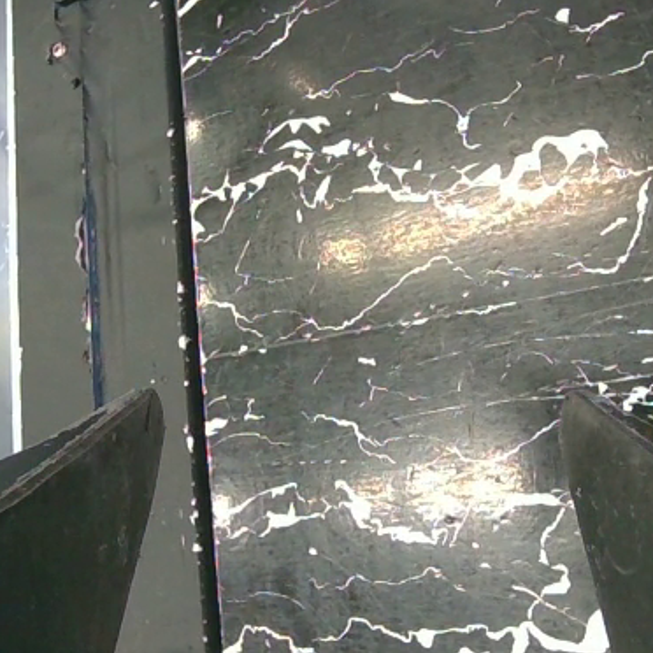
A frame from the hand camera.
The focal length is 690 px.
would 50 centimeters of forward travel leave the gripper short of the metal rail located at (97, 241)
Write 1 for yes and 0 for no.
0
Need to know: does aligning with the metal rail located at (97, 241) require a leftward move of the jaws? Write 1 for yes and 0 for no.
1
